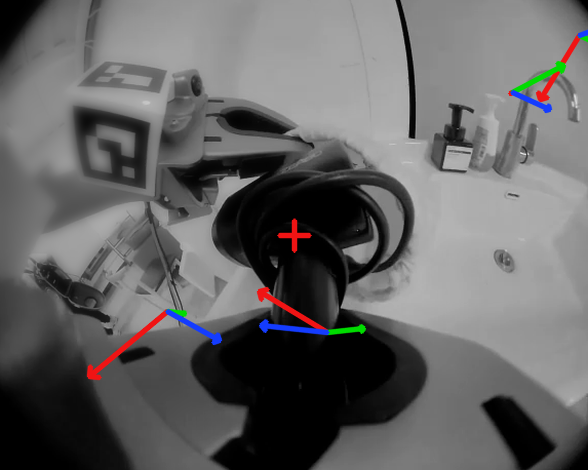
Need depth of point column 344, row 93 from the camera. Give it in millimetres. Approximately 285mm.
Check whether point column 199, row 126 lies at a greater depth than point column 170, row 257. No.
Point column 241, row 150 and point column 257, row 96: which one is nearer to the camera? Point column 241, row 150.
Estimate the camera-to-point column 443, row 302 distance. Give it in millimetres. Approximately 110mm.
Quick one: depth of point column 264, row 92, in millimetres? Approximately 362mm.
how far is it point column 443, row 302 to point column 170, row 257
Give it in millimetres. Approximately 1549mm.
